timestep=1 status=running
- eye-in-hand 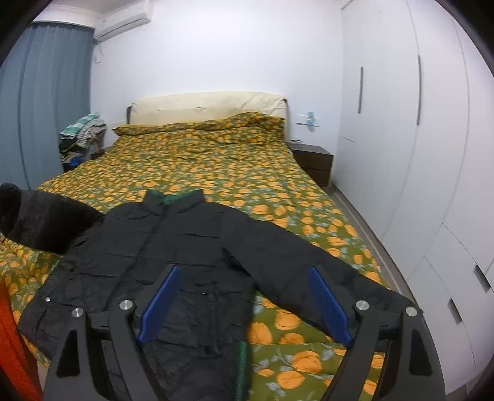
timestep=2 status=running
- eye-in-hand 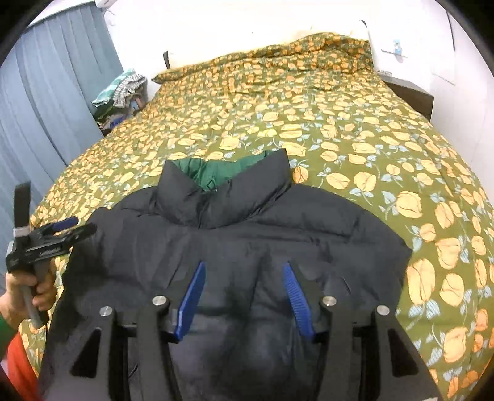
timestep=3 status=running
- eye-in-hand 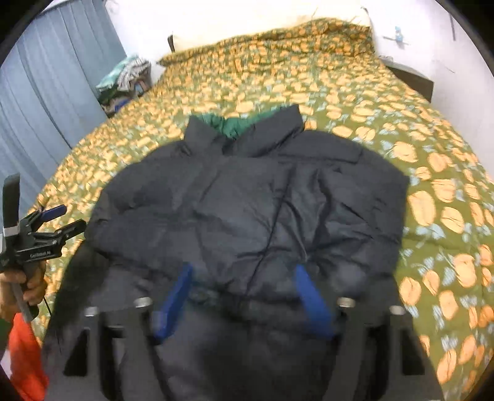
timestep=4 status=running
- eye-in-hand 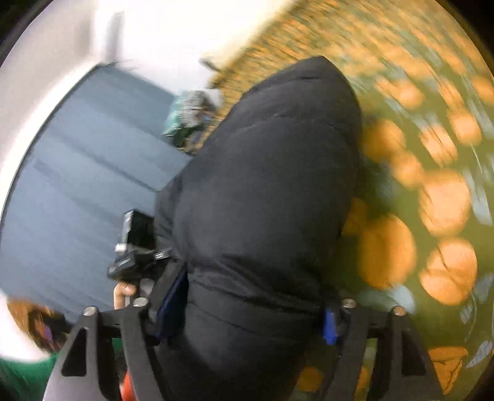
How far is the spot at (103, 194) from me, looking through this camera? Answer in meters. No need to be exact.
1.48 m
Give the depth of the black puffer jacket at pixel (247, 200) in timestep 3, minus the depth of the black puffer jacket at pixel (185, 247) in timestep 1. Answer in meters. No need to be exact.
-0.24 m
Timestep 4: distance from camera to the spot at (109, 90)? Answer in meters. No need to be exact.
1.46 m
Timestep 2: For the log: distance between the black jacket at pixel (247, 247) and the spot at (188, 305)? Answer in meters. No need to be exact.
0.13 m
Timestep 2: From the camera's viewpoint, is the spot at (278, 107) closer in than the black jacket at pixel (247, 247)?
no
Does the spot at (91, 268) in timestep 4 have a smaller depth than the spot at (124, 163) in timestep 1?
no
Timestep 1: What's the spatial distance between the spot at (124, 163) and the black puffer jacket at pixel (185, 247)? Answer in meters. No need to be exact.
1.11 m
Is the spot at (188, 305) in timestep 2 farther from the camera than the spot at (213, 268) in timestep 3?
no
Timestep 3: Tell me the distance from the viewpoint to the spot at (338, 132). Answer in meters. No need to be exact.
0.28 m
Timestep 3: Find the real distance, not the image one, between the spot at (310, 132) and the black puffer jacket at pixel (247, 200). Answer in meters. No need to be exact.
0.16 m
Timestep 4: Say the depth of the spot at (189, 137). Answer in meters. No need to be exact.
1.91 m
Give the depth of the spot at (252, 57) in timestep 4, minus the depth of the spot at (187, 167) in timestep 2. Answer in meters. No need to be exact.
0.67 m
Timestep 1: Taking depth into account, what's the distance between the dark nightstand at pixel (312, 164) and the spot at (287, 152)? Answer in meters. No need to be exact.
0.37 m
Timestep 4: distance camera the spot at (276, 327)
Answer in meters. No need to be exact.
0.07 m
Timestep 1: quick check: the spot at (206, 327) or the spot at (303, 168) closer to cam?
the spot at (206, 327)
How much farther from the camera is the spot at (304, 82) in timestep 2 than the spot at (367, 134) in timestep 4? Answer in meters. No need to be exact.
0.52 m
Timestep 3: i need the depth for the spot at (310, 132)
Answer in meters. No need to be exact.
0.26 m
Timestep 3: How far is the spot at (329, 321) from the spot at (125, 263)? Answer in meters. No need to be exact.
0.24 m
